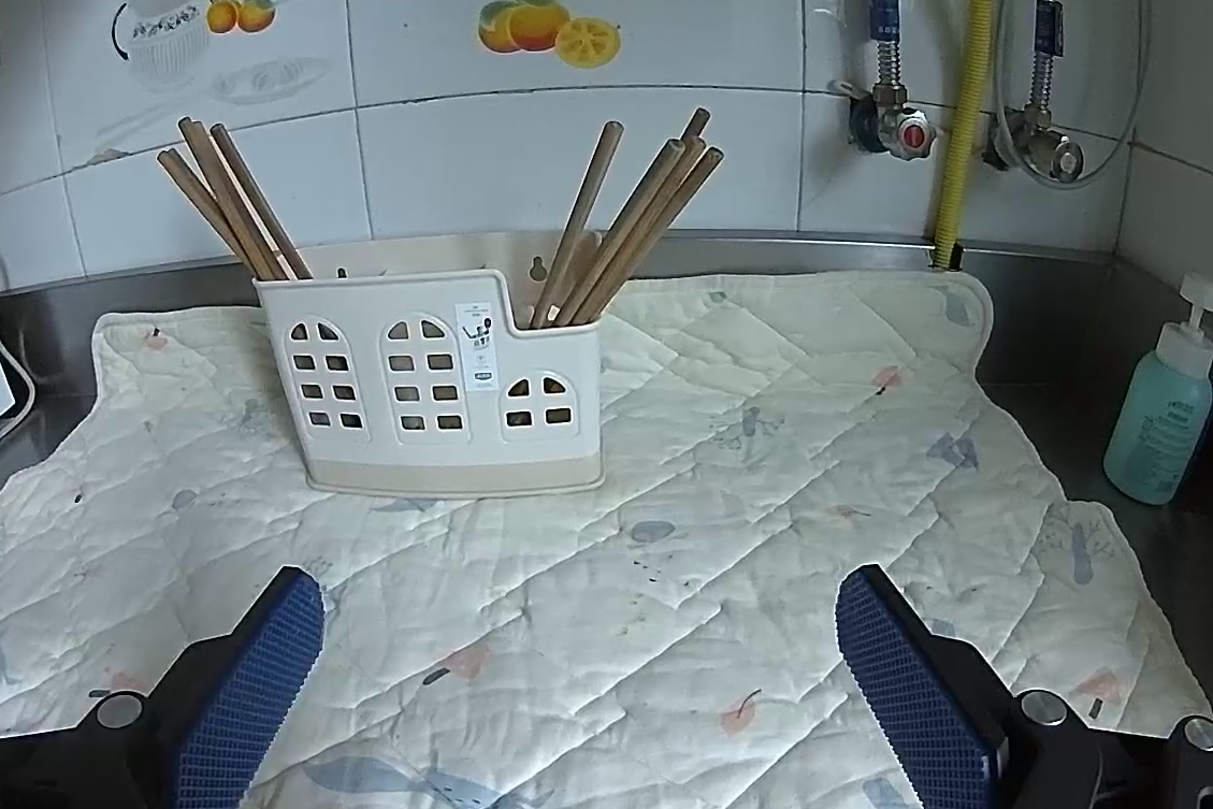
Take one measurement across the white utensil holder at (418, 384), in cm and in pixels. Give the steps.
Physical size: about 15.8 cm
Edge pixels: (423, 237), (437, 497)
Size in the image = sqrt((437 - 423)^2 + (497 - 237)^2) = 260 px
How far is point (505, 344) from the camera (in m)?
0.348
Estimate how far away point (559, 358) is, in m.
0.356
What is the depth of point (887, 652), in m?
0.088
